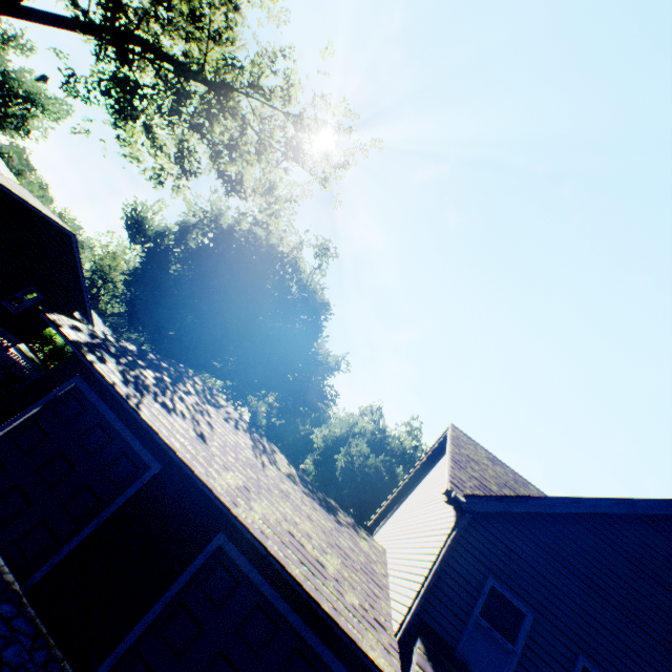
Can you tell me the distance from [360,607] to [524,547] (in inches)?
156

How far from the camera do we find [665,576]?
7594 millimetres

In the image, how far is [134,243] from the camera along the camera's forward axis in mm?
32344

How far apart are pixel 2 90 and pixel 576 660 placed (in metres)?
104

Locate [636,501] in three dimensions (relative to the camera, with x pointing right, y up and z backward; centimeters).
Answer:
(711, -391, -794)

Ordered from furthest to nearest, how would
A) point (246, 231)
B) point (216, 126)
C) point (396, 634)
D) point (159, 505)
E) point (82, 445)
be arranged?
point (246, 231) → point (216, 126) → point (82, 445) → point (159, 505) → point (396, 634)

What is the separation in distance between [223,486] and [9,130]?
112774mm

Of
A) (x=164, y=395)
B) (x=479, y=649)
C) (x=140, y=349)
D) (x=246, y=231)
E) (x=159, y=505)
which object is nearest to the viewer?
(x=159, y=505)

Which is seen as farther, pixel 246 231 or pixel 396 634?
pixel 246 231

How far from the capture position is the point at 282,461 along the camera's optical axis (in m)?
12.1

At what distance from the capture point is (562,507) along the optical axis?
778 centimetres

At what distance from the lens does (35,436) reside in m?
7.89

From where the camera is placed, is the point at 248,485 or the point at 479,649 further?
the point at 479,649

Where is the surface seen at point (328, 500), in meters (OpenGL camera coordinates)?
(-0.28, -5.84, -11.94)

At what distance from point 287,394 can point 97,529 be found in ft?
108

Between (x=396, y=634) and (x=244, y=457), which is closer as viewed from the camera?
(x=396, y=634)

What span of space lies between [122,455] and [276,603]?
473 cm

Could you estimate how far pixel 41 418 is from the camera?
8117mm

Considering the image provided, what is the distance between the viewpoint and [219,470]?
7.42 meters

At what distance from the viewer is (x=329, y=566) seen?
284 inches

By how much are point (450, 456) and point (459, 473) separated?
3.04 ft

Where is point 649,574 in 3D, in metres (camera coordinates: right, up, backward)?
(7.07, -5.39, -7.58)

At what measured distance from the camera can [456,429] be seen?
547 inches
